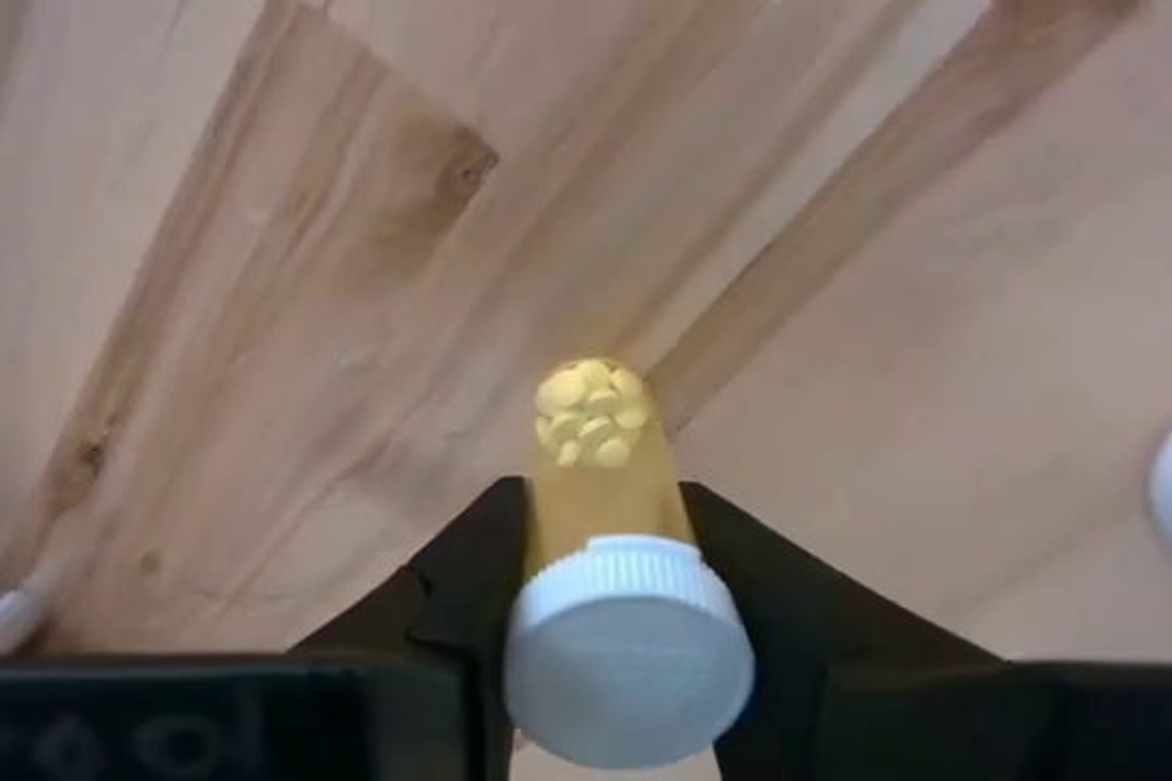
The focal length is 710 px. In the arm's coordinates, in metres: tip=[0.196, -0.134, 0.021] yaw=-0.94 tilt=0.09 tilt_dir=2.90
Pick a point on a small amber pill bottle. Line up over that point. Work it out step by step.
Small amber pill bottle: pixel (602, 469)
Spot straight below the gripper: (608, 519)
Offset right in the image: about -0.001 m
Offset up in the image: about 0.013 m
Image right, in the arm's axes = (cos(yaw), sin(yaw)) = (cos(-0.94), sin(-0.94)) = (0.590, -0.808)
Image up, in the arm's axes = (-sin(yaw), cos(yaw)) = (0.808, 0.590)
Move = offset right * image right + offset up * image up = -0.001 * (0.590, -0.808) + 0.013 * (0.808, 0.590) = (0.010, 0.008) m
New position = tip + move = (0.196, -0.134) + (0.010, 0.008) = (0.206, -0.126) m
Distance to move = sqrt(0.010^2 + 0.008^2) = 0.013 m
Already lined up (within 0.02 m)? 0.013 < 0.02, so yes
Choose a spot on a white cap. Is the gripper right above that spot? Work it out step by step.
White cap: pixel (628, 649)
Spot straight below the gripper: (608, 519)
Offset right in the image: about 0.001 m
Offset up in the image: about 0.009 m (as if seen from straight overhead; perspective puts the point's pixel below the landing spot)
Image right, in the arm's axes = (cos(yaw), sin(yaw)) = (cos(-0.94), sin(-0.94)) = (0.590, -0.808)
Image up, in the arm's axes = (-sin(yaw), cos(yaw)) = (0.808, 0.590)
Move = offset right * image right + offset up * image up = 0.001 * (0.590, -0.808) + 0.009 * (0.808, 0.590) = (0.008, 0.005) m
New position = tip + move = (0.196, -0.134) + (0.008, 0.005) = (0.204, -0.129) m
Distance to move = sqrt(0.008^2 + 0.005^2) = 0.009 m
Lined up (within 0.02 m)? 0.009 < 0.02, so yes
